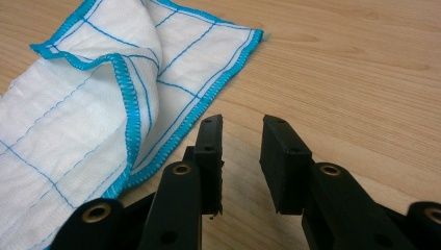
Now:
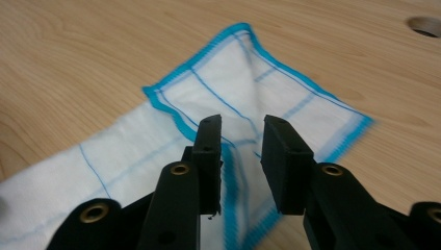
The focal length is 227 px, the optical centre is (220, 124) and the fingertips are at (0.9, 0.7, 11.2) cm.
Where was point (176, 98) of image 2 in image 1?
[72, 47]
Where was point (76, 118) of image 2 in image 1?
out of view
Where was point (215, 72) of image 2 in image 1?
[108, 16]
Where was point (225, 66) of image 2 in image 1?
[116, 8]
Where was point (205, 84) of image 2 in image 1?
[101, 31]
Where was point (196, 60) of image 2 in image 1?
[87, 10]
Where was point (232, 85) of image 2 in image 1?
[128, 25]
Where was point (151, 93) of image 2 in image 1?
[43, 49]
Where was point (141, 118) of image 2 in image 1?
[37, 75]
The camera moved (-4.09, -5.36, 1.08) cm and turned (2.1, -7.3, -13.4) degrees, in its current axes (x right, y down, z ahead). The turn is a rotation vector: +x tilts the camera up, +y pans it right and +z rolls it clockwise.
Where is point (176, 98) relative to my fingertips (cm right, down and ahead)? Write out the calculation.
Same point in image 1: (72, 47)
Lens distortion: small
With the camera's turn undone = (72, 47) rotated by (-2.1, 7.3, 13.4) degrees = (130, 34)
Shift in y = 34 - 98 = -64 px
Pixels from centre = 34 - 124 = -90 px
Depth = (focal length * move down - pixels from centre * move ahead) / shift = (227 * (-5.36) - (-90) * 1.08) / (-64) = (-1216.72 - (-97.2)) / (-64) = -1119.52 / (-64) = 17.5 cm
Right of the camera = (x - centre x) * depth / focal length = (176 - 220) * 17.5 / 227 = -3.4 cm
Down from the camera = (y - centre y) * depth / focal length = (98 - 124) * 17.5 / 227 = -2.0 cm
From the fingertips = (right, down, depth) - fingertips = (-3.4, -2.0, 17.5) - (0.9, 0.7, 11.2) = (-4.3, -2.7, 6.3) cm
Between the fingers? no
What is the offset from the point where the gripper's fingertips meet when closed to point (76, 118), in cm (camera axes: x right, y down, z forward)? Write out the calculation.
Same point in image 1: out of view, so can't triangulate
Depth by eye ~ 19.1 cm
Right of the camera = (x - centre x) * depth / focal length = (76 - 220) * 19.1 / 227 = -12.1 cm
Down from the camera = (y - centre y) * depth / focal length = (118 - 124) * 19.1 / 227 = -0.5 cm
From the fingertips = (right, down, depth) - fingertips = (-12.1, -0.5, 19.1) - (0.9, 0.7, 11.2) = (-13.0, -1.2, 7.9) cm
Between the fingers? no
